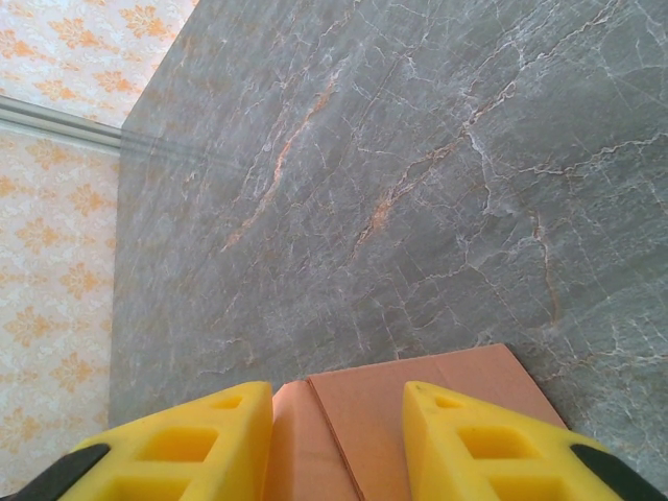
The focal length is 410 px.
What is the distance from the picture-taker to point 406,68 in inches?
8.58

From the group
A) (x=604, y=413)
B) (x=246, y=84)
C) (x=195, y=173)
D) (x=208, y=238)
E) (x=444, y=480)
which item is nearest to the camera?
(x=444, y=480)

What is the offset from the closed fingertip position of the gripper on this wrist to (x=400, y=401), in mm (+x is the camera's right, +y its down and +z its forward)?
(16, 5, 13)

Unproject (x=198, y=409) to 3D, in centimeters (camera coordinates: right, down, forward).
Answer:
(-2.6, 3.0, 7.6)

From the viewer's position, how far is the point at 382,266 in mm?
216

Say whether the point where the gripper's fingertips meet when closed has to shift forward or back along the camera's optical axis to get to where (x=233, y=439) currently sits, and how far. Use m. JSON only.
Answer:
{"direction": "back", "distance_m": 0.027}

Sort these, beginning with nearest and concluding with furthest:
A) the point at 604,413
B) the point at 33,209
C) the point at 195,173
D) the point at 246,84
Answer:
the point at 604,413 < the point at 246,84 < the point at 195,173 < the point at 33,209

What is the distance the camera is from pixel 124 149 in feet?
2.161

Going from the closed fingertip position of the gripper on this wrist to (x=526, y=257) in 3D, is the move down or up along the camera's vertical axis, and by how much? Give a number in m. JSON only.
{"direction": "up", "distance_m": 0.031}

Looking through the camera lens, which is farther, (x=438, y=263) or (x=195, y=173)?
(x=195, y=173)

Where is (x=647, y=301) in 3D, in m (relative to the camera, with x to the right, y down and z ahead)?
(0.099, 0.017, 0.130)

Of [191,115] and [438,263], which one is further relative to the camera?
[191,115]

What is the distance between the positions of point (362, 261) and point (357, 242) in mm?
12

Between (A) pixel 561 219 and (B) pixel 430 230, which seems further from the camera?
(B) pixel 430 230

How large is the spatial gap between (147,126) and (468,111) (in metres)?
0.520

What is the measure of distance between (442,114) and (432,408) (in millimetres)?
157

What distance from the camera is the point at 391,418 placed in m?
0.101

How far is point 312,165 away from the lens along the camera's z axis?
272mm

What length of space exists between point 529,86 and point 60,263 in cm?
71.1

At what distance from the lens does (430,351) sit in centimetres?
18.8

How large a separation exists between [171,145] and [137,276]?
178 mm

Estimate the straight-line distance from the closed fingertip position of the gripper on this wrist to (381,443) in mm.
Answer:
14

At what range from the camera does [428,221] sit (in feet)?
0.647

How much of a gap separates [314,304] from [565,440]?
19.6 cm

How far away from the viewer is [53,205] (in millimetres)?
658

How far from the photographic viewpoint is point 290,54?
0.308 metres

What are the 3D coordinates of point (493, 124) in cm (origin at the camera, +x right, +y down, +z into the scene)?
(6.7, -5.3, 17.7)
